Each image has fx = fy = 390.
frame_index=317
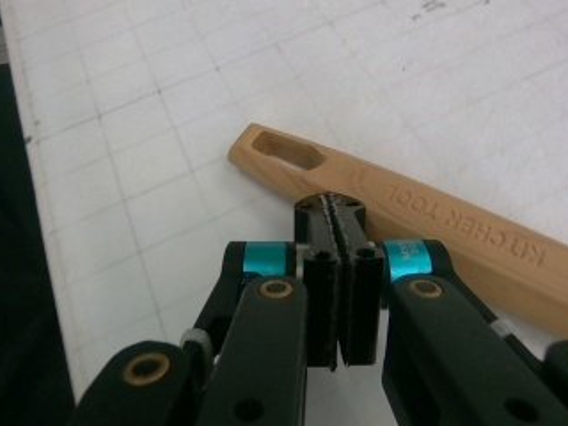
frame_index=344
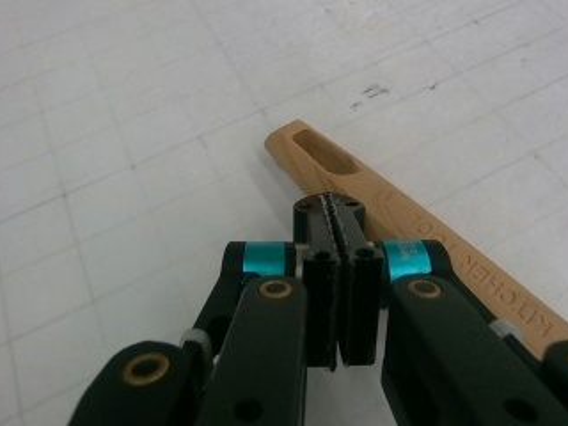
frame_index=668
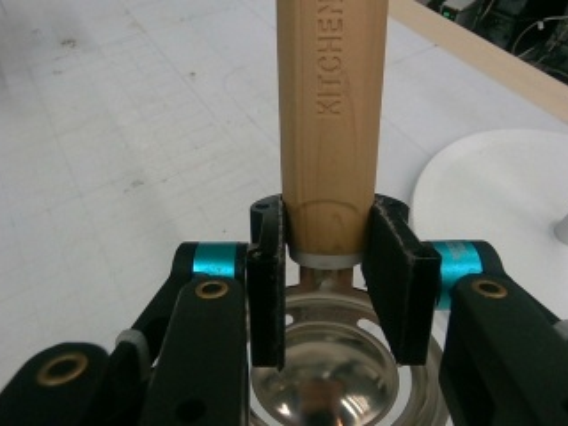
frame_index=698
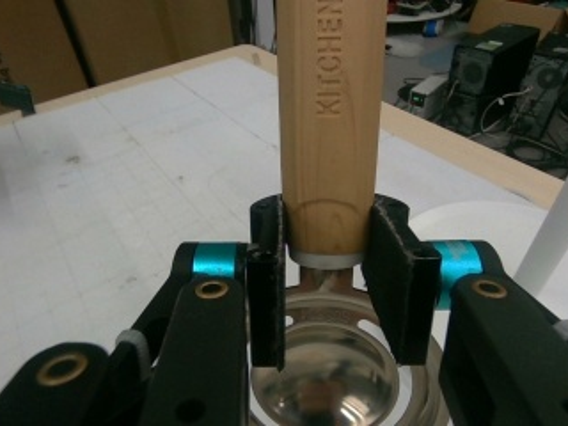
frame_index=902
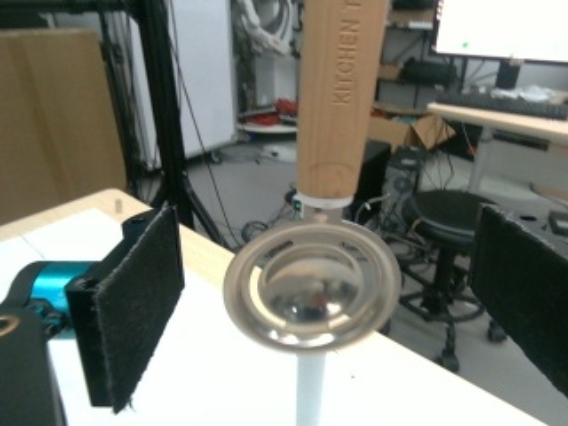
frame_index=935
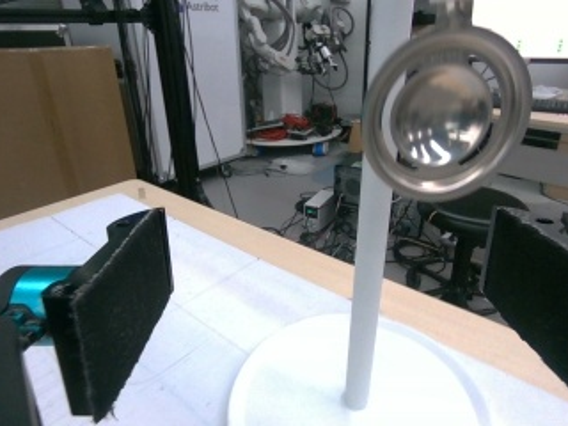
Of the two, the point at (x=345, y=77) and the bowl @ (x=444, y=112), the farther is the point at (x=345, y=77).
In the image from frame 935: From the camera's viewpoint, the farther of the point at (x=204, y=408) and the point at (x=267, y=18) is the point at (x=267, y=18).
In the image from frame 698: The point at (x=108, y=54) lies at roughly 186.0 centimeters from the camera.
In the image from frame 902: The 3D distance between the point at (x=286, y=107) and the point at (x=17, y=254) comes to 284.7 centimeters.
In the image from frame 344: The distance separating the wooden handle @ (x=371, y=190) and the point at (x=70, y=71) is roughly 13.1 centimeters.
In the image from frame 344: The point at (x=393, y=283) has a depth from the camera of 7.1 centimeters.
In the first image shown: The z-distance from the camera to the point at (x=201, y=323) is 7.2 centimeters.
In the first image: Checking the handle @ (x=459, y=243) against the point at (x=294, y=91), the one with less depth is the handle @ (x=459, y=243).
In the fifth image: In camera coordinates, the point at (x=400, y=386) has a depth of 42.0 centimeters.
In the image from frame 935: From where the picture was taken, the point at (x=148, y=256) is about 8.9 centimeters away.
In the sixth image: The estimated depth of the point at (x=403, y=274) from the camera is 164.5 centimeters.
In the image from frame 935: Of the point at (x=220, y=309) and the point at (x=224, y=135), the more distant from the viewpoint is the point at (x=224, y=135).
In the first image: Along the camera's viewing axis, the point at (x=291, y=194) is 12.1 centimeters out.
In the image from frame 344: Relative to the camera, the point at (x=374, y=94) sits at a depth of 13.9 centimeters.
